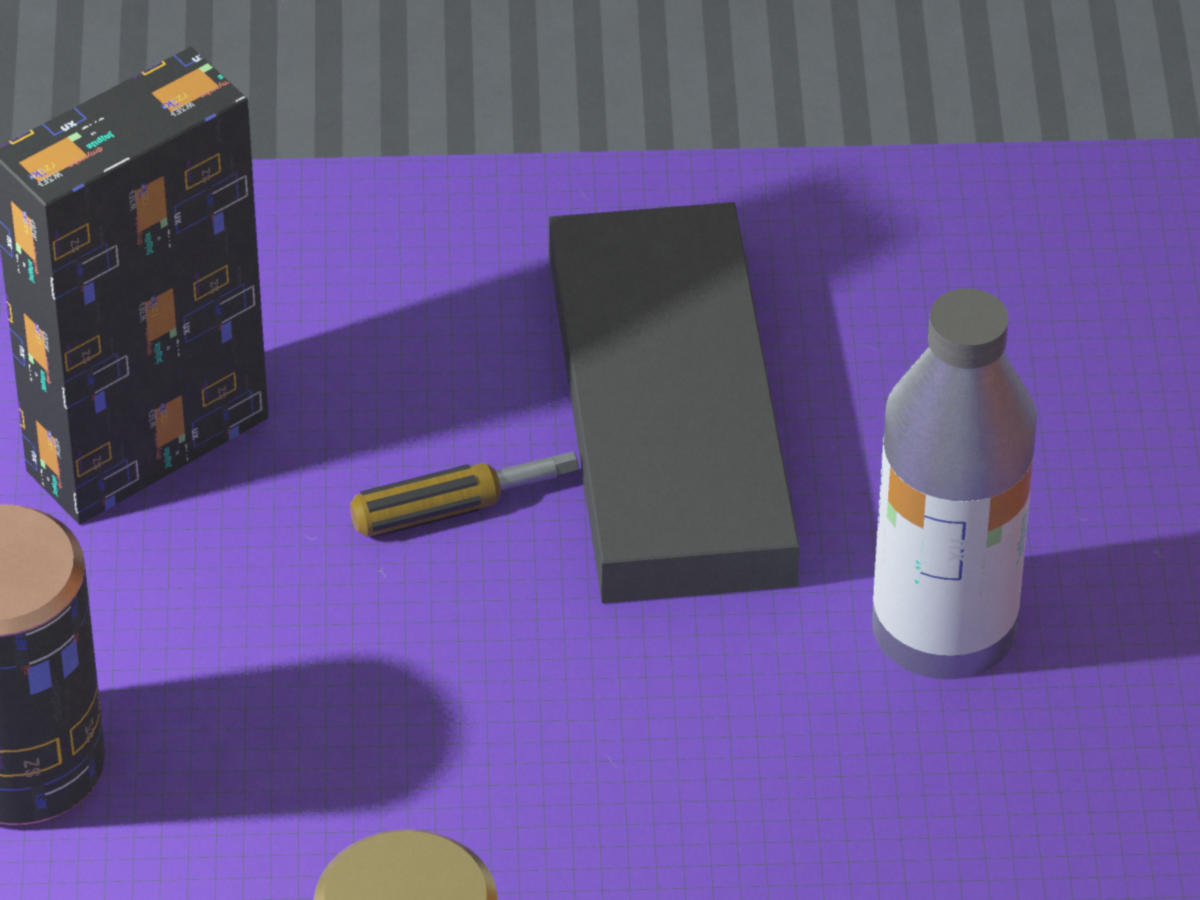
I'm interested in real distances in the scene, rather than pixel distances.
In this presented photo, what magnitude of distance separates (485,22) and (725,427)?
5.055 ft

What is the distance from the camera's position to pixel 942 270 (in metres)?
2.233

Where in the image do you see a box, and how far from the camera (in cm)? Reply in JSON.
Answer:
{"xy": [133, 283], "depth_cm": 205.9}

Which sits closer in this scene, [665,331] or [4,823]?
[4,823]

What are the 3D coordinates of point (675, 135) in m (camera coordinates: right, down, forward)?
(0.052, -0.217, 3.565)

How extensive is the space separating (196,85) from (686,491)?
0.262 meters

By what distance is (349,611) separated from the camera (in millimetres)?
2101

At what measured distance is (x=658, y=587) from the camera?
6.890 ft

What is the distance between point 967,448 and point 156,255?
0.335 meters

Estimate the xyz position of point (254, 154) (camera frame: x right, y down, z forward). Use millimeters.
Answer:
(-237, -203, 3551)

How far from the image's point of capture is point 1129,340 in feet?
7.235

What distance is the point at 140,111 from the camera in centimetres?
203.0

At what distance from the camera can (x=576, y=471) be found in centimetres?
214.4

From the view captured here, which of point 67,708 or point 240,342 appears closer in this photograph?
point 67,708

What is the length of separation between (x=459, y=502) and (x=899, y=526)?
0.201 meters

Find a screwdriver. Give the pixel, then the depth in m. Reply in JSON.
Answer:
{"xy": [447, 493], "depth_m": 2.123}

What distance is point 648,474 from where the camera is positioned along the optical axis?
83.34 inches

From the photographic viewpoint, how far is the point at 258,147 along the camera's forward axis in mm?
3556
